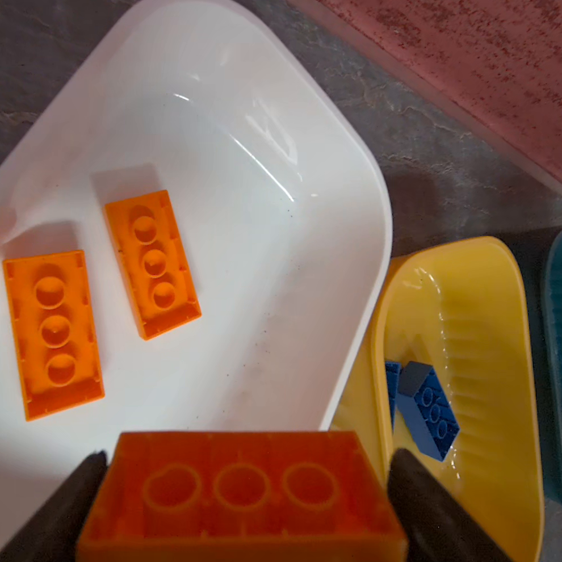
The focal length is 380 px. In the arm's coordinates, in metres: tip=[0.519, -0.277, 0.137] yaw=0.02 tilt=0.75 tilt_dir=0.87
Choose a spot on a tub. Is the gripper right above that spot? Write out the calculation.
Tub: pixel (162, 405)
Spot straight below the gripper: (244, 475)
Error right in the image ≈ 0.021 m (as if seen from straight overhead; perspective puts the point's pixel left of the landing spot)
Error up in the image ≈ -0.016 m (as if seen from straight overhead; perspective puts the point's pixel above the landing spot)
Image right, in the arm's axes = (cos(yaw), sin(yaw)) = (cos(0.02), sin(0.02)) = (1.000, 0.020)
Image up, in the arm's axes = (-sin(yaw), cos(yaw)) = (-0.020, 1.000)
Move = error right × image right + error up × image up = 0.021 × (1.000, 0.020) + (-0.016) × (-0.020, 1.000) = (0.021, -0.016) m
Goal = tip + move = (0.519, -0.277) + (0.021, -0.016) = (0.540, -0.293) m
Distance to move = √(0.021² + (-0.016)²) = 0.026 m
Lined up (within 0.02 m)? 0.026 ≥ 0.02, so no
